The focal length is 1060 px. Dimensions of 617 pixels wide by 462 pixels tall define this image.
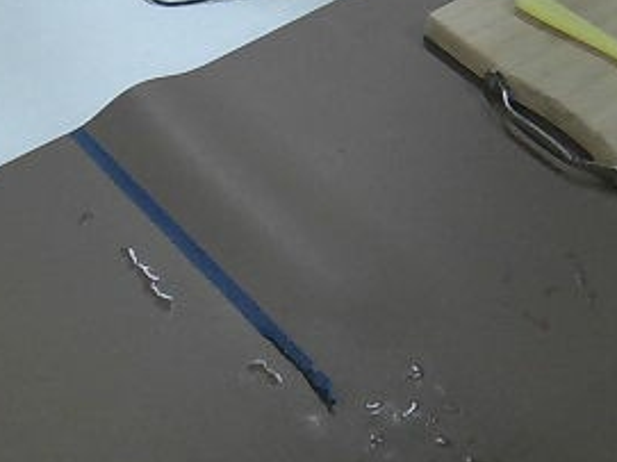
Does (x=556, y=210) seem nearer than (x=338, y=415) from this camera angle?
No

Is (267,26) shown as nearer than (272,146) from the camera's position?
No

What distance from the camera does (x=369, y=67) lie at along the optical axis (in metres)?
0.72

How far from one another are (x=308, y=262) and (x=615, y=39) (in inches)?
10.40

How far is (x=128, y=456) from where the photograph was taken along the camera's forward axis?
1.666 ft

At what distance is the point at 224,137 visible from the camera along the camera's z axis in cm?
66.1

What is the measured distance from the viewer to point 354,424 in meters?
0.53

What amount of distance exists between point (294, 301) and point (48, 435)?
15.3 centimetres

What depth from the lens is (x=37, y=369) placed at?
0.54 m

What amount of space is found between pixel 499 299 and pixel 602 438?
0.09 meters

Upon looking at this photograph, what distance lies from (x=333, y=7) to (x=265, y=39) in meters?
0.06

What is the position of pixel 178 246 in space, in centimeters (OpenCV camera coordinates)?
(-7.4, 0.9, 60.1)

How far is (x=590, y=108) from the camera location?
2.213 ft

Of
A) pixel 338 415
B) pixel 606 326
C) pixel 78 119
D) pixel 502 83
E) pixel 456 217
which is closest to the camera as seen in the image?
pixel 338 415

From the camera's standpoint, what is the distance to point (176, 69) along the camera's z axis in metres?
0.87

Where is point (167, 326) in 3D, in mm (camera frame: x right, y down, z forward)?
(-75, 51, 563)

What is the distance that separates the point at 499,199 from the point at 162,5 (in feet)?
1.33

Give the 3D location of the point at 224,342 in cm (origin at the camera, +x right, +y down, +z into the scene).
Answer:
(-4.4, 5.9, 55.9)

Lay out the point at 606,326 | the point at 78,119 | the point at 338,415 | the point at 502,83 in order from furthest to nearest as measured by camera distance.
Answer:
the point at 78,119 > the point at 502,83 > the point at 606,326 > the point at 338,415

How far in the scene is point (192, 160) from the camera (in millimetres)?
647

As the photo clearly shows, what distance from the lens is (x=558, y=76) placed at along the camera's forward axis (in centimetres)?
69.2

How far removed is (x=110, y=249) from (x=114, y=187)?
0.159 feet

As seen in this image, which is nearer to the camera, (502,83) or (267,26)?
(502,83)
